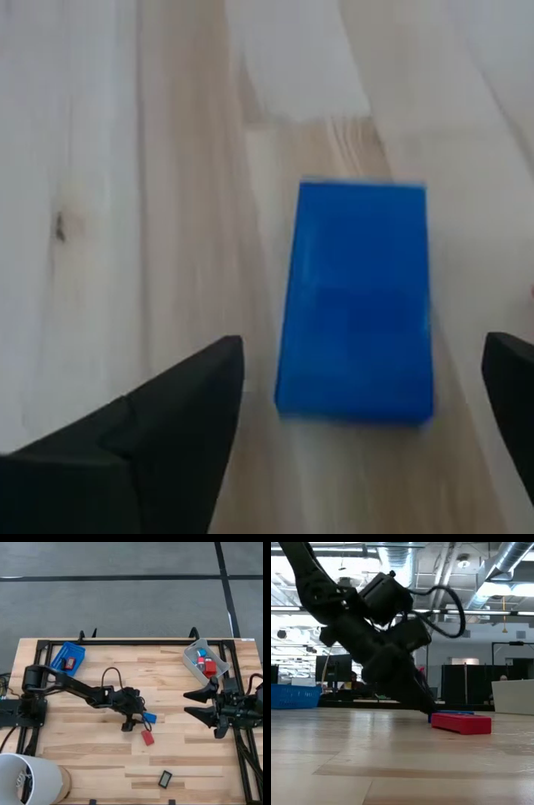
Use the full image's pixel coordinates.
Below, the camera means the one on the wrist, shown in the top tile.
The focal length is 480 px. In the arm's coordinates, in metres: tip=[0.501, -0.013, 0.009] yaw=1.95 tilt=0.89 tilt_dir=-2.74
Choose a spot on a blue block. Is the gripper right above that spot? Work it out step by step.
Blue block: pixel (355, 297)
Going straight down, the gripper lands at: (371, 355)
Error right in the picture ~ -0.003 m
Error up in the picture ~ 0.014 m
Picture right, in the arm's axes = (cos(yaw), sin(yaw)) = (cos(1.95), sin(1.95)) = (-0.370, 0.929)
Picture up, in the arm's axes = (-sin(yaw), cos(yaw)) = (-0.929, -0.370)
Move = error right * picture right + error up * picture up = -0.003 * (-0.370, 0.929) + 0.014 * (-0.929, -0.370) = (-0.012, -0.008) m
Goal = tip + move = (0.501, -0.013) + (-0.012, -0.008) = (0.489, -0.021) m
Distance to move = sqrt((-0.012)**2 + (-0.008)**2) = 0.014 m
Lined up (within 0.02 m)? 0.014 < 0.02, so yes
